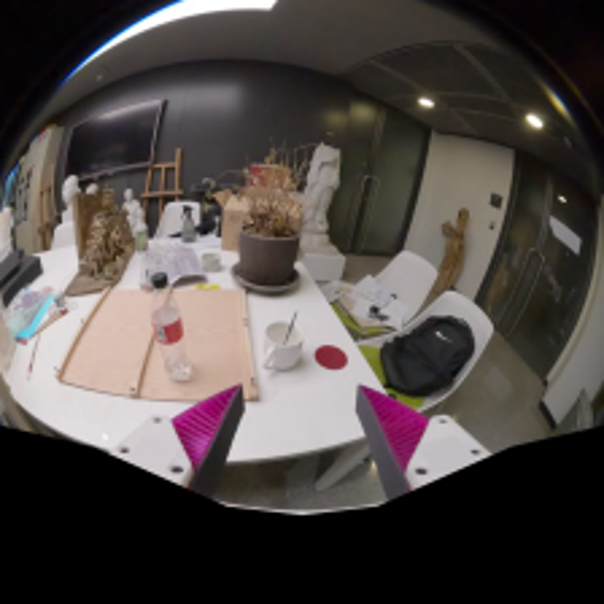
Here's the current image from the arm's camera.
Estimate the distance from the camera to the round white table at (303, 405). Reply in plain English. Maybe 0.47 m.
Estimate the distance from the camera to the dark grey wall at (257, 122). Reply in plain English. Maybe 2.08 m.
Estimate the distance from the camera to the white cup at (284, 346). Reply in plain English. Maybe 0.49 m.
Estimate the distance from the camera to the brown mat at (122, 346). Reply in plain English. Maybe 0.47 m.
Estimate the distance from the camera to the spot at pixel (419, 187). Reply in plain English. Maybe 3.47 m.
